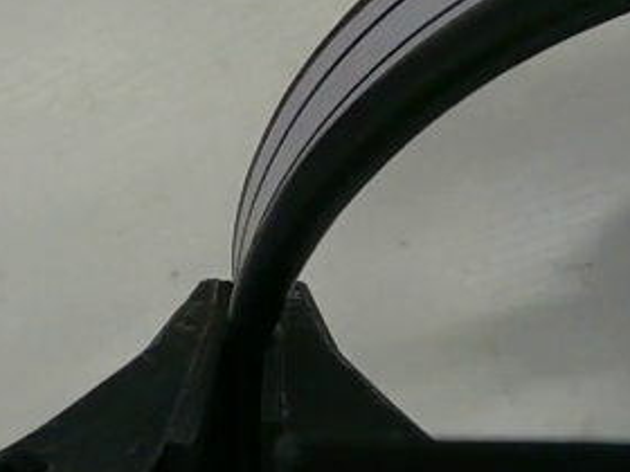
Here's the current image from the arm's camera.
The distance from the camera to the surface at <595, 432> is 28.2 centimetres.
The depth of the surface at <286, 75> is 27.4 centimetres.
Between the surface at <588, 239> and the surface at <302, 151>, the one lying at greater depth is the surface at <588, 239>.
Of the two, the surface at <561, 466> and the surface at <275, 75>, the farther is the surface at <275, 75>.
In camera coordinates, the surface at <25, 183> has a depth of 29.2 centimetres.
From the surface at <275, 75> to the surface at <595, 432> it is 15.1 centimetres.
